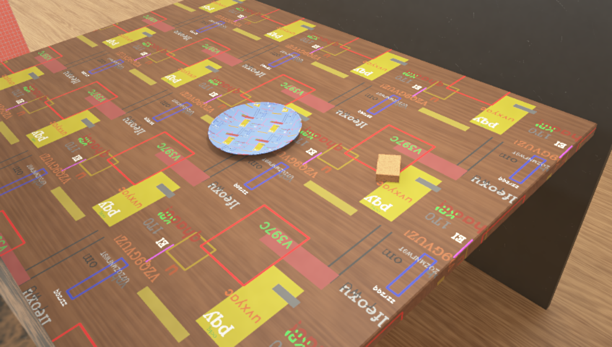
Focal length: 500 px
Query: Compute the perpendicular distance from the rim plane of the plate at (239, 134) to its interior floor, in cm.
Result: approx. 1.3 cm
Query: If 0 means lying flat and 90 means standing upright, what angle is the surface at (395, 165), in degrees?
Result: approx. 0°
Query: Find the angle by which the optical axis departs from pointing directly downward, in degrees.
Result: approx. 51°
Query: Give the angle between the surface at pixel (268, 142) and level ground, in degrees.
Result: approx. 0°
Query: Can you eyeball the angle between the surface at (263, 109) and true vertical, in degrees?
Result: approx. 68°
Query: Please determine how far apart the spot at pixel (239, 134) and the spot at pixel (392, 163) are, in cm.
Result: approx. 31.8 cm
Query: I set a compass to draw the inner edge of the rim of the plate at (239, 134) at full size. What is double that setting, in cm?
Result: approx. 18.3 cm
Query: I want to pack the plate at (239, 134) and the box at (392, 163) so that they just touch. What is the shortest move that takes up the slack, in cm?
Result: approx. 16.5 cm
